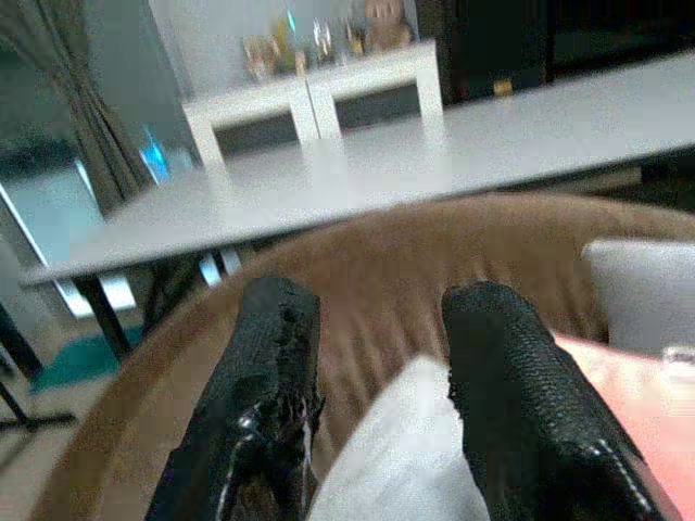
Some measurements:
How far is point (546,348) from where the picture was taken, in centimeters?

roughly 7 cm

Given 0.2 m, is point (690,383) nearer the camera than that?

no

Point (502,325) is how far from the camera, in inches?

roughly 3 in

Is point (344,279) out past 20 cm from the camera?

yes

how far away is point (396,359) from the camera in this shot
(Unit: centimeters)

roughly 50 cm

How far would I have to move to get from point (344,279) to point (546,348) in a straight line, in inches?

roughly 18 in

